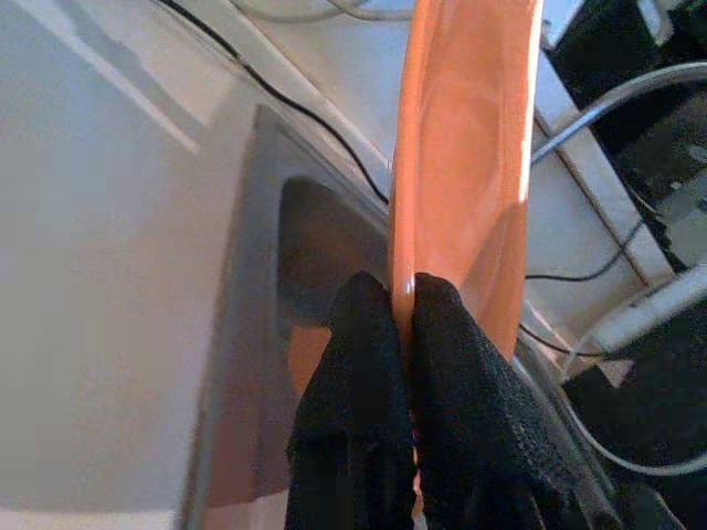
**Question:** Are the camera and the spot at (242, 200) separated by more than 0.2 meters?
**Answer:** Yep.

